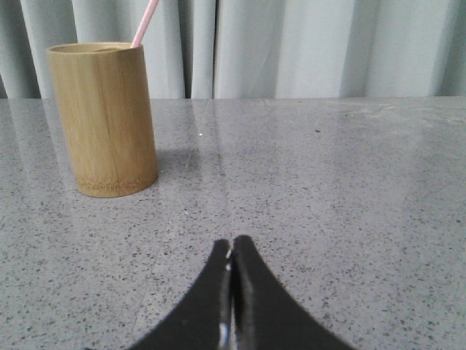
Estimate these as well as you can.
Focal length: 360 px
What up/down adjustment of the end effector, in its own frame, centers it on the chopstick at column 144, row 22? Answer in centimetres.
Up: 7.8 centimetres

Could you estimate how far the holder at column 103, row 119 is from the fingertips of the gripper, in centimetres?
22.5 centimetres

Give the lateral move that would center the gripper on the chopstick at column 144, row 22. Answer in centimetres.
Left: 7.9 centimetres

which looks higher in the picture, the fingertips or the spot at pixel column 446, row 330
The fingertips

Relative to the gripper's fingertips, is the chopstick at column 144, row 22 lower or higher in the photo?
Higher

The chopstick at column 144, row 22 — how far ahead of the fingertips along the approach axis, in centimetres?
23.7 centimetres

